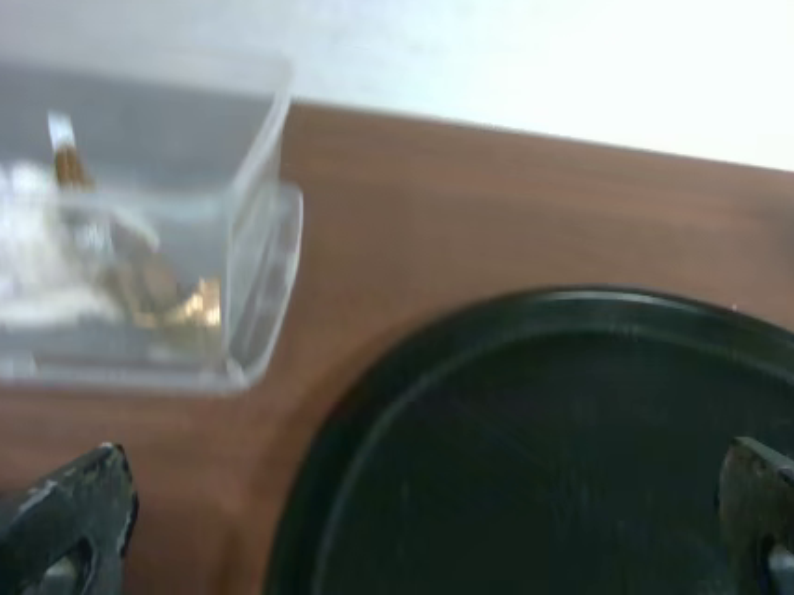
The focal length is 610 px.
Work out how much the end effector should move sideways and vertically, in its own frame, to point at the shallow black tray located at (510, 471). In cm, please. 3.8 cm to the right, 13.5 cm down
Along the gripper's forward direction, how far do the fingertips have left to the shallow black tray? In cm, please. 13.5 cm
